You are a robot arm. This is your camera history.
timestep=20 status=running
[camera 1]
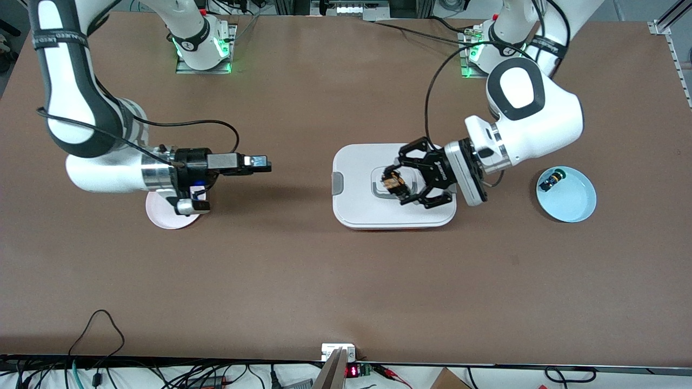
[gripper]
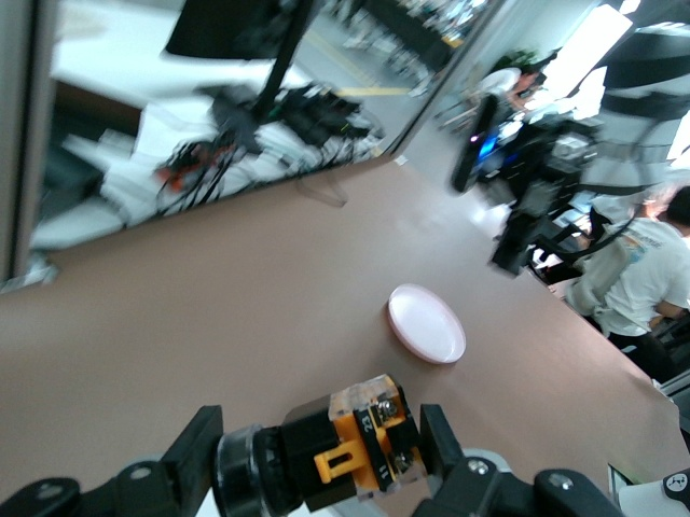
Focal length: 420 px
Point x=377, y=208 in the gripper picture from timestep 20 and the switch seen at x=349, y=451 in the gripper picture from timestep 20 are 1.015 metres apart.
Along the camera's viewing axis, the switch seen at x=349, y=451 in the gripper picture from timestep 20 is 0.129 metres out.
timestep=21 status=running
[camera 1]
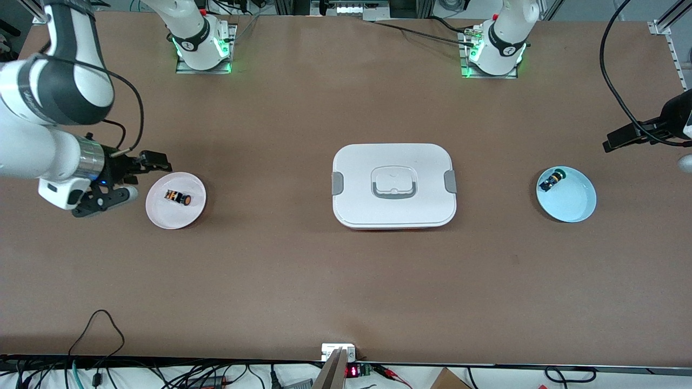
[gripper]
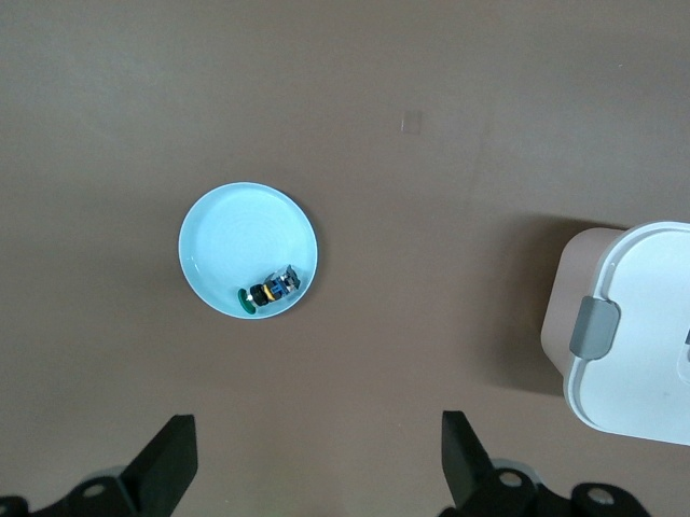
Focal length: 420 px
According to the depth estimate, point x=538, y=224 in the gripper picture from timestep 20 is 0.395 metres from the camera.
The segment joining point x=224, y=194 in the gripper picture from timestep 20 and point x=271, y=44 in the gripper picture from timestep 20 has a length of 0.480 metres.
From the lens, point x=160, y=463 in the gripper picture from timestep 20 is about 0.117 metres away.
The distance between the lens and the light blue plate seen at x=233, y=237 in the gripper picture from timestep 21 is 0.566 metres.
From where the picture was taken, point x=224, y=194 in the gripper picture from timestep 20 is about 0.802 metres away.
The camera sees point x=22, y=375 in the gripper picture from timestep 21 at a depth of 0.620 metres.
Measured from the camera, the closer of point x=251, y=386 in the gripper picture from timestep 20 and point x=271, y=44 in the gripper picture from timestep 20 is point x=251, y=386 in the gripper picture from timestep 20.
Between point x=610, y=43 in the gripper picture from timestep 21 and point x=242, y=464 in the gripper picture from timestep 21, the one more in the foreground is point x=610, y=43 in the gripper picture from timestep 21.
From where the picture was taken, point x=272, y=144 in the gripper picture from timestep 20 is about 1.020 metres away.
